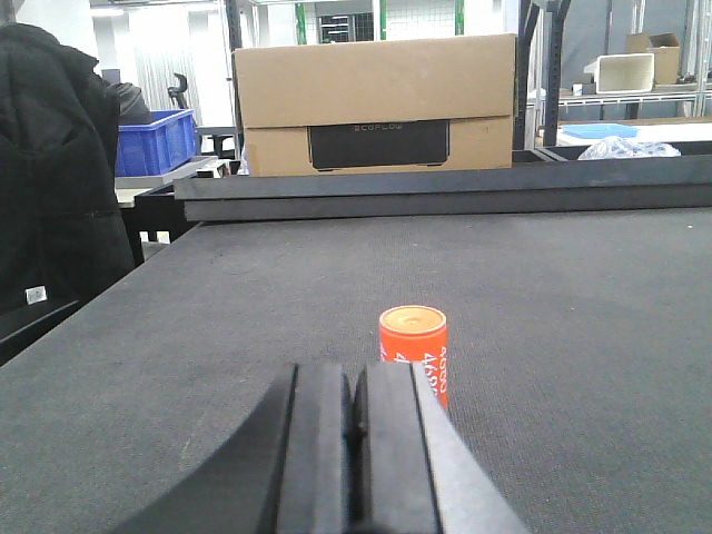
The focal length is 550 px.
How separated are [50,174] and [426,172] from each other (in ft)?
2.68

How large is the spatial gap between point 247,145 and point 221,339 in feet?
1.48

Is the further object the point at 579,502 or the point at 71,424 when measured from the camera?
the point at 71,424

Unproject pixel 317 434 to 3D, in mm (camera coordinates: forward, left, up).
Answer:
(84, 4, -29)

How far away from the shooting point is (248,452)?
0.08 metres

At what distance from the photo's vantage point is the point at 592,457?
0.35 m

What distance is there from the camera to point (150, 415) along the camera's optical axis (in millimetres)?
418

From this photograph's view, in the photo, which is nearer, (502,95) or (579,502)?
(579,502)

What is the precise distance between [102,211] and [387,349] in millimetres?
1004

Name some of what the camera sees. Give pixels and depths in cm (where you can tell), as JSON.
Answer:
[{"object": "cardboard box", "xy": [377, 102], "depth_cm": 93.3}, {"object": "blue crate", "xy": [157, 142]}, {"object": "orange can", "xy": [414, 354]}]

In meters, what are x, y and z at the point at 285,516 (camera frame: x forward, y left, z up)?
(0.067, 0.007, -0.033)

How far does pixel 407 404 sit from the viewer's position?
0.09m

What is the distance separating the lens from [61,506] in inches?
13.31

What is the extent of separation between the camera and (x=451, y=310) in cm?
55.3

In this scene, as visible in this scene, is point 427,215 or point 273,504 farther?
point 427,215

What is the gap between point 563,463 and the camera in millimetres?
350

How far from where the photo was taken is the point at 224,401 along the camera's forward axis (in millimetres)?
420

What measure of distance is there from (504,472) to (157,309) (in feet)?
1.41
